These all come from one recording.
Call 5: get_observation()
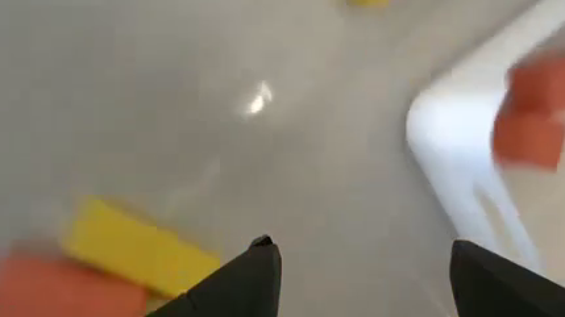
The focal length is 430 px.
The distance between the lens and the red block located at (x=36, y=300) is 174 millimeters.
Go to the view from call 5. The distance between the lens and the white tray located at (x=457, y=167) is 195 millimeters.
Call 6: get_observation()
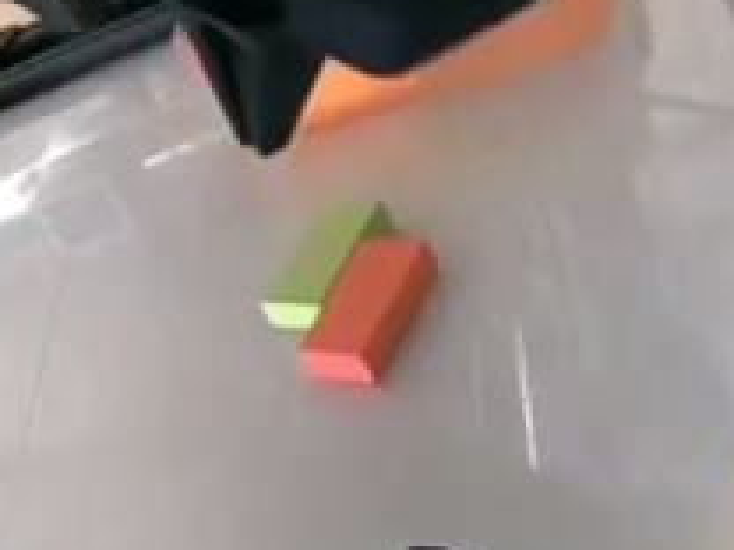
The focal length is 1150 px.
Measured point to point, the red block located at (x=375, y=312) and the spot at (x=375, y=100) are 146 millimeters apart.
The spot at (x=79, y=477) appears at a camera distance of 450 millimeters.
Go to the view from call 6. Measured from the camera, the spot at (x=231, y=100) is 382 millimeters away.
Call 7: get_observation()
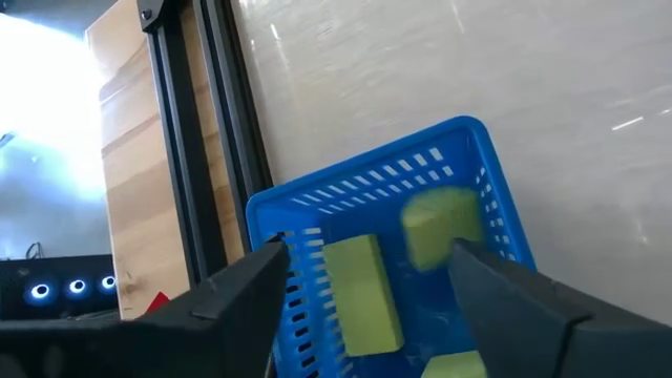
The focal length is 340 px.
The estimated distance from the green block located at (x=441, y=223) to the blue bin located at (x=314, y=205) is 64 millimeters.
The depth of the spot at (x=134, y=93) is 269 millimeters.
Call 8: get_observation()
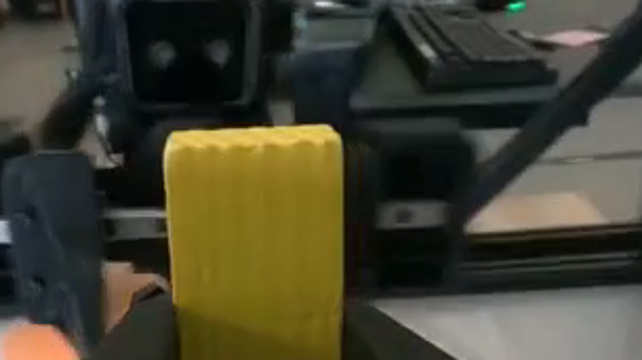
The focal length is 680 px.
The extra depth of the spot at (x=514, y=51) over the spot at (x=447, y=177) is 681 millimeters.
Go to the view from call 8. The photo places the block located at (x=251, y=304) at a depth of 93 millimeters.
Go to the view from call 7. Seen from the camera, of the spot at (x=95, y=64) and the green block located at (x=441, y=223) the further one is the spot at (x=95, y=64).
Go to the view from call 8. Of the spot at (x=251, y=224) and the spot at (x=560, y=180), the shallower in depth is the spot at (x=251, y=224).
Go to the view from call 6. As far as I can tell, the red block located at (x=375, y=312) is 440 millimeters from the camera.
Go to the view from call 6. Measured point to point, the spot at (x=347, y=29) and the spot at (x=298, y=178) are 257 millimeters apart.
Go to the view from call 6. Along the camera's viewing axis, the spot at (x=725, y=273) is 415 millimeters out.
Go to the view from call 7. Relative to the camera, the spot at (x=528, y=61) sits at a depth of 169 millimeters.
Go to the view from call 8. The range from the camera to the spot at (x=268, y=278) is 93 millimeters.
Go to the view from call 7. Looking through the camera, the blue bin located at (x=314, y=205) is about 176 millimeters away.
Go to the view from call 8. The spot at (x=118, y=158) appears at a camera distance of 223 millimeters.
